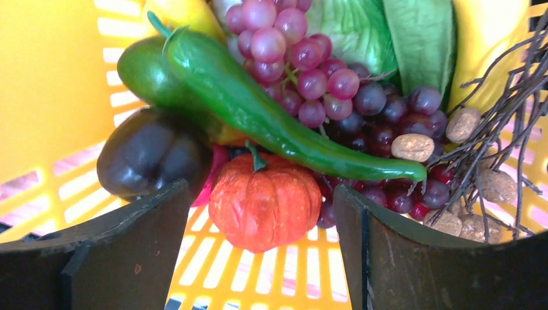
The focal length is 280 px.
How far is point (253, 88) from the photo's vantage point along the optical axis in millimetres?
154

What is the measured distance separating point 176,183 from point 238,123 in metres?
0.047

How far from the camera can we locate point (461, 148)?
0.174 metres

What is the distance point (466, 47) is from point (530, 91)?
0.142 feet

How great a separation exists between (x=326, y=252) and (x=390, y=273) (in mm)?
122

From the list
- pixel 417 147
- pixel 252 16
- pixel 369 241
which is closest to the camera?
pixel 369 241

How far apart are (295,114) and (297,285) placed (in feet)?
0.355

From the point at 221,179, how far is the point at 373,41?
0.141m

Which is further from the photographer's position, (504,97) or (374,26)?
(374,26)

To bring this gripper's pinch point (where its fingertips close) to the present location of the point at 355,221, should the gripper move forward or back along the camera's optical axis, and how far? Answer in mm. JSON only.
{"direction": "back", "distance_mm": 45}

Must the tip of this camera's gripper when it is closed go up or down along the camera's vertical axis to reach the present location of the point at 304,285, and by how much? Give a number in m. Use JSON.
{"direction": "down", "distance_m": 0.061}

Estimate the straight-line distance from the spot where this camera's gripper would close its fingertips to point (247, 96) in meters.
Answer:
0.050

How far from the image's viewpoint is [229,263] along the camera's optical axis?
0.601 feet

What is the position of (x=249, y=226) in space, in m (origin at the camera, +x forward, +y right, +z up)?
(0.171, -0.014, -0.045)

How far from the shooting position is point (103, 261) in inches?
2.91

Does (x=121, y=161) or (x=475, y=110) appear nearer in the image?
(x=121, y=161)

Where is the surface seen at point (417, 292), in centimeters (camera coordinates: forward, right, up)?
(6.3, 3.3, -3.2)

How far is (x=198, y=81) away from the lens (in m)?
0.144

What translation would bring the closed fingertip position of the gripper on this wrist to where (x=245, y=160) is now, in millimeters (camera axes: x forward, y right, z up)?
(53, -12, 13)

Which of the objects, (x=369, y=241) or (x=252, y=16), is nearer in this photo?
(x=369, y=241)

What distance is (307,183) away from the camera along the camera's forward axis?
186 millimetres

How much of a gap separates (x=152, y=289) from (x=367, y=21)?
7.79 inches

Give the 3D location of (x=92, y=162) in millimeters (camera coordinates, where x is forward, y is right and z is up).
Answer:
(176, -114, -6)

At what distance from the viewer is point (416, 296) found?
63mm

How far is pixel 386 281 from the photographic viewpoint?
78 millimetres

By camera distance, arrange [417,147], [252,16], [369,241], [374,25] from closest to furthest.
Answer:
[369,241] < [252,16] < [417,147] < [374,25]

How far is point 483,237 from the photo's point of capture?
7.04 inches
